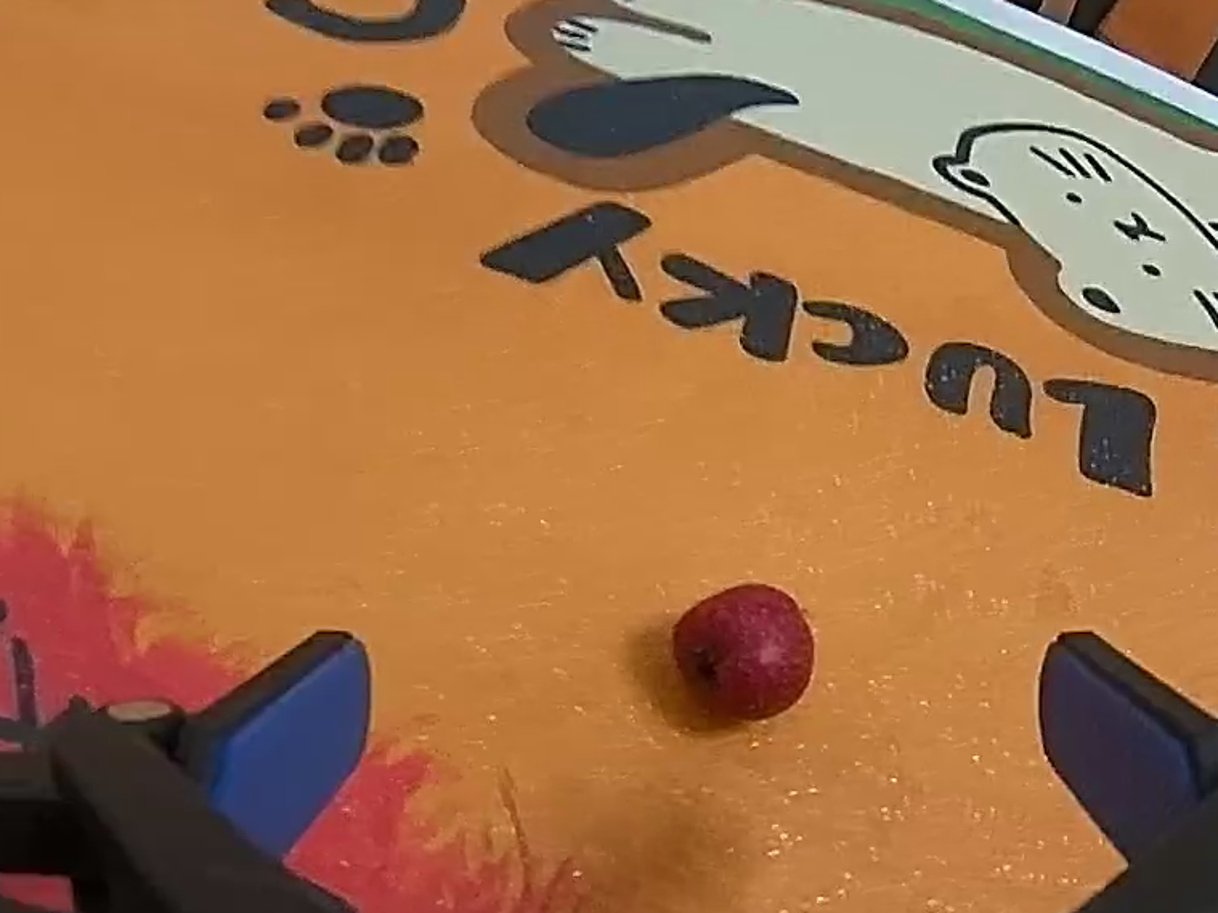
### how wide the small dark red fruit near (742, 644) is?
That'd be about 23 mm.

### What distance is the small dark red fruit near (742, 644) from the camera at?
Roughly 202 mm.

